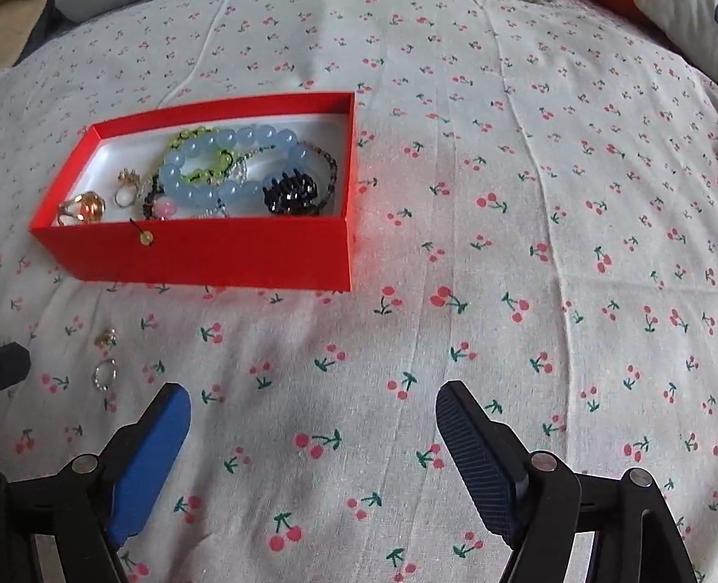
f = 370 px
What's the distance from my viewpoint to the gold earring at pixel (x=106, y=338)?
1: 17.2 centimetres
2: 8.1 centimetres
1

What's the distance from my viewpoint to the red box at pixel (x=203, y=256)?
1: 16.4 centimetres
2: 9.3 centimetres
1

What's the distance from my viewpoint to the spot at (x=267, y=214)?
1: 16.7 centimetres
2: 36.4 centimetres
1

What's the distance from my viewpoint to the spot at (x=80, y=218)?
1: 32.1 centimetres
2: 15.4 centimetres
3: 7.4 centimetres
2

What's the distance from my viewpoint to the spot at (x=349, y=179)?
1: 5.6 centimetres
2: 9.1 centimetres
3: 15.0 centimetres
3

